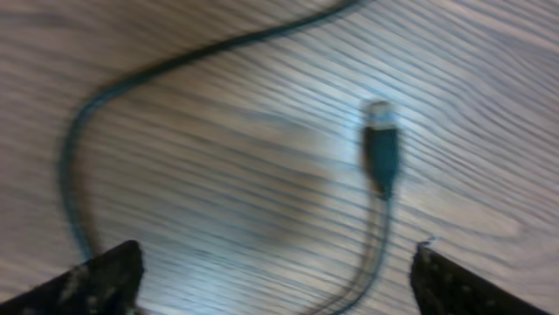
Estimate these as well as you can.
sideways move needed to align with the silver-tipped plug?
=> Right 2.1 inches.
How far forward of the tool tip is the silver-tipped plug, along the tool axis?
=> 2.7 inches.
